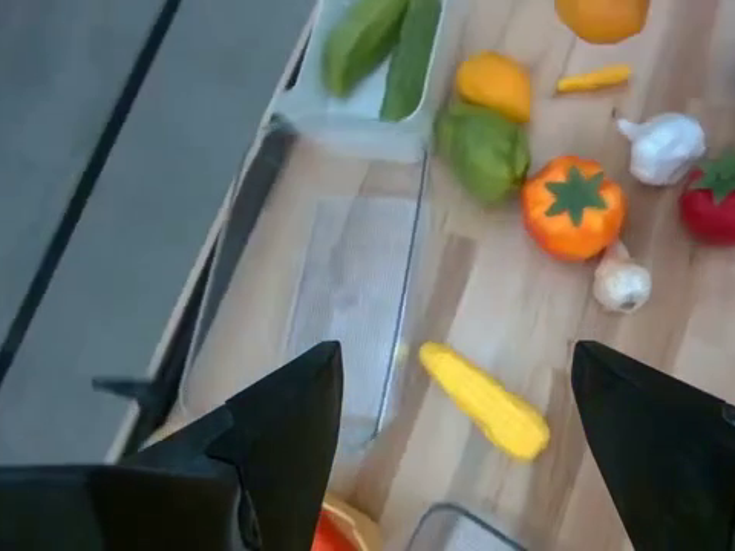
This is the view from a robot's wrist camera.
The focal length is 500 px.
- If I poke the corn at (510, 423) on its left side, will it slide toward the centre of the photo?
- No
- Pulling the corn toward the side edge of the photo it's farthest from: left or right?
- Left
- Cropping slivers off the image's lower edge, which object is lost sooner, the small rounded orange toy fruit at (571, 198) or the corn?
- The corn
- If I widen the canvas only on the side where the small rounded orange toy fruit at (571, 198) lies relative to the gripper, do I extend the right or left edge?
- Right
